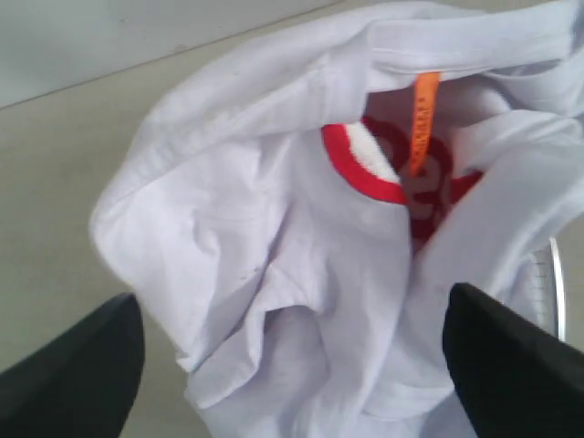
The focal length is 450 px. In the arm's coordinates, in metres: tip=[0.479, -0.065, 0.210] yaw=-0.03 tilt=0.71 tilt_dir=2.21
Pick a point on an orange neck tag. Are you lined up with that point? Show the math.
Orange neck tag: at (421, 119)
Spot straight below the gripper: (402, 307)
Error right in the picture: about 0.012 m
Error up in the picture: about 0.097 m
Picture right, in the arm's axes = (cos(yaw), sin(yaw)) = (cos(-0.03), sin(-0.03)) = (1.000, -0.030)
Picture up, in the arm's axes = (-sin(yaw), cos(yaw)) = (0.030, 1.000)
Move = error right * picture right + error up * picture up = 0.012 * (1.000, -0.030) + 0.097 * (0.030, 1.000) = (0.015, 0.097) m
New position = tip + move = (0.479, -0.065) + (0.015, 0.097) = (0.494, 0.032) m
Length of the move = sqrt(0.015^2 + 0.097^2) = 0.098 m
Lined up (within 0.02 m)? 0.098 >= 0.02, so no
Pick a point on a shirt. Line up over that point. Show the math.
Shirt: at (265, 210)
Spot straight below the gripper: (402, 307)
Error right in the picture: about -0.069 m
Error up in the picture: about 0.050 m
Picture right, in the arm's axes = (cos(yaw), sin(yaw)) = (cos(-0.03), sin(-0.03)) = (1.000, -0.030)
Picture up, in the arm's axes = (-sin(yaw), cos(yaw)) = (0.030, 1.000)
Move = error right * picture right + error up * picture up = -0.069 * (1.000, -0.030) + 0.050 * (0.030, 1.000) = (-0.068, 0.052) m
New position = tip + move = (0.479, -0.065) + (-0.068, 0.052) = (0.411, -0.013) m
Length of the move = sqrt((-0.068)^2 + 0.052^2) = 0.086 m
Lined up before the move (within 0.02 m)? 0.086 >= 0.02, so no
